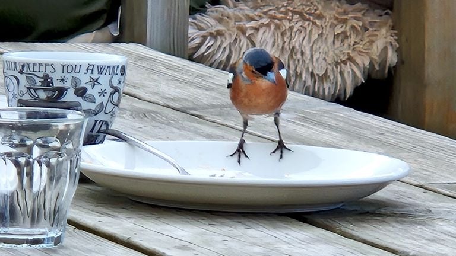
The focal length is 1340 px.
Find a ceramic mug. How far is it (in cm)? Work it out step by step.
Location: (67, 85)
Edges: (3, 69), (121, 96)
Apparent size = √((121 − 3)² + (96 − 69)²) = 121 px
Actual size ≈ 10.2 cm
Distance = focal length × actual size ÷ apparent size = 1340 × 10.2 ÷ 121 = 113.0 cm
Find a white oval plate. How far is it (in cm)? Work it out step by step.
Location: (242, 181)
Edges: (83, 171), (404, 176)
Apparent size = √((404 − 83)² + (176 − 171)²) = 321 px
Actual size ≈ 24.6 cm
Distance = focal length × actual size ÷ apparent size = 1340 × 24.6 ÷ 321 = 102.7 cm
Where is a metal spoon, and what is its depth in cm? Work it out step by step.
Location: (145, 147)
Edges: (103, 130), (189, 173)
Apparent size = √((189 − 103)² + (173 − 130)²) = 96 px
Actual size ≈ 8.0 cm
Distance = focal length × actual size ÷ apparent size = 1340 × 8.0 ÷ 96 = 111.7 cm
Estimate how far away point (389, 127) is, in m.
1.533
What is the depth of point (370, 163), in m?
1.108
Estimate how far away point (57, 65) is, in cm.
112.0
